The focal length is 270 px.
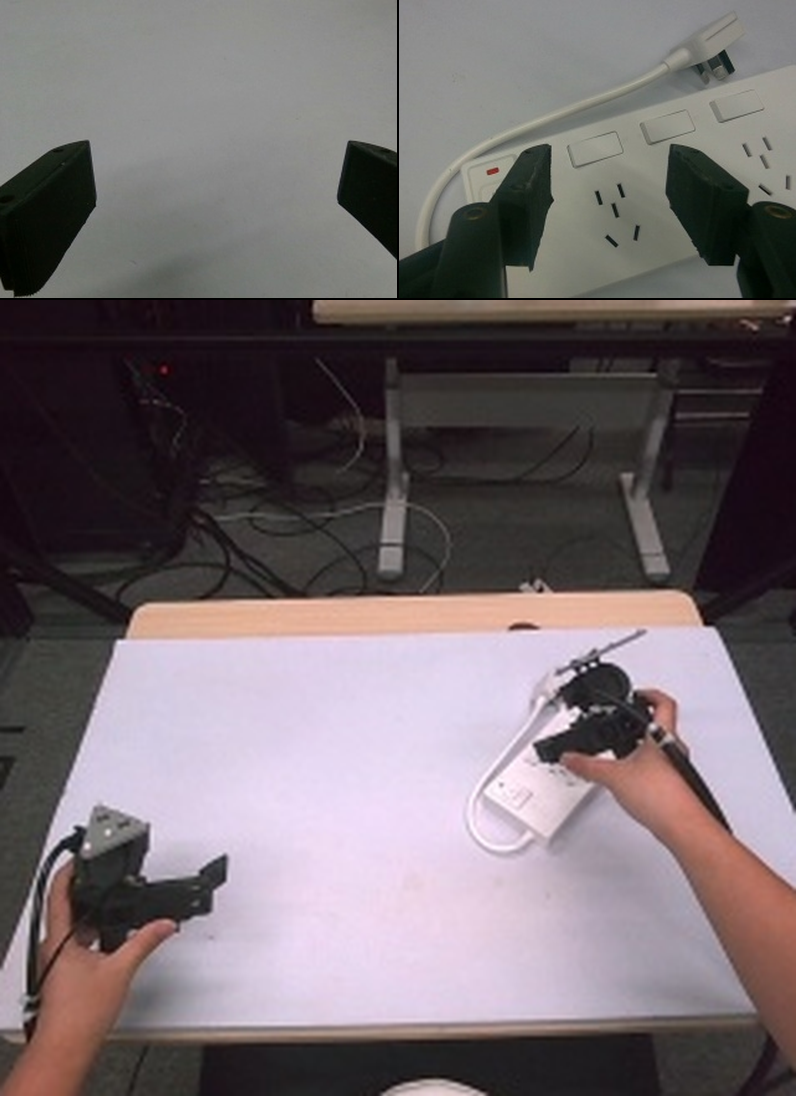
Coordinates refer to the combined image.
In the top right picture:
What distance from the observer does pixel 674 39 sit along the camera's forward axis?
20.3 centimetres

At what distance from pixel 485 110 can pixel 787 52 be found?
0.729 ft

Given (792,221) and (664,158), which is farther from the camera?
(664,158)

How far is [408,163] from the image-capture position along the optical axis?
6.87 inches

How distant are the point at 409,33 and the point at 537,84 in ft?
0.373

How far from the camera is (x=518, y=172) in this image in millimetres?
79

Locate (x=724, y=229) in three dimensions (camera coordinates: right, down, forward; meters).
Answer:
(0.033, 0.021, 0.072)

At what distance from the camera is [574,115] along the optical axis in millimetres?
185

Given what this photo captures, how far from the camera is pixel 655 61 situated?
19.8 centimetres

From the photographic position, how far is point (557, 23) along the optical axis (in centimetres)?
20.6

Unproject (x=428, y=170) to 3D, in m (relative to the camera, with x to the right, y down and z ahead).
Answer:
(-0.112, 0.014, 0.173)

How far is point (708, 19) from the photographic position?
0.209 m

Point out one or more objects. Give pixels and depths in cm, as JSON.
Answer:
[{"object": "power strip", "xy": [646, 186], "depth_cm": 14.8}]

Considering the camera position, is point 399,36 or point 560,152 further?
point 399,36

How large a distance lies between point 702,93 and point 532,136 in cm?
11.0

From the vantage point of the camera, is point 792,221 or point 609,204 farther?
point 609,204

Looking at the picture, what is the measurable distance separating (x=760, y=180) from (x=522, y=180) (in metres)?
0.133

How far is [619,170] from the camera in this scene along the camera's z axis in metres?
0.150
